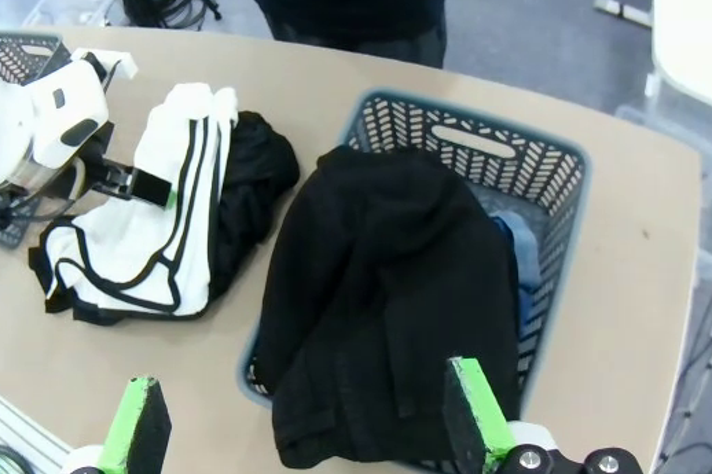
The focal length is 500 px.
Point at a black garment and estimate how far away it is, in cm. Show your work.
Pixel: (393, 274)
Endpoints: (263, 309), (516, 303)
Apparent span = √((516 - 263)² + (309 - 303)²) = 253 px
Actual span ≈ 19.1 cm
Depth = focal length × actual span / apparent span = 500 × 19.1 / 253 = 37.7 cm
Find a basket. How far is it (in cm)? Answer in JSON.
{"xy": [528, 172], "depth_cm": 46.5}
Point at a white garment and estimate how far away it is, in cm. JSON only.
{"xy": [128, 241], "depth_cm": 52.5}
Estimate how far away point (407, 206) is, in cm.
33.8
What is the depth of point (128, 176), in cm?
45.1
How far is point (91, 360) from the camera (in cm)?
55.5
